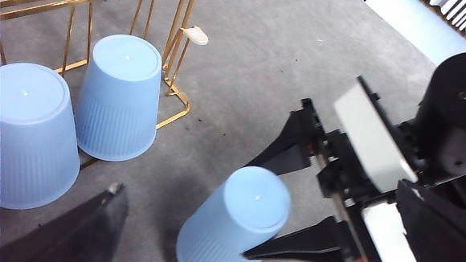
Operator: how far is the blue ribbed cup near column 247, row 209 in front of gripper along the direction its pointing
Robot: That'd be 12.9 centimeters.
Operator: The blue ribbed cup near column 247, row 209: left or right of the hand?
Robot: My answer: left.
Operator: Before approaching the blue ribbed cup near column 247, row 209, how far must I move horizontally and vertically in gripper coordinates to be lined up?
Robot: It's 1.3 centimeters to the left and 10.2 centimeters down.
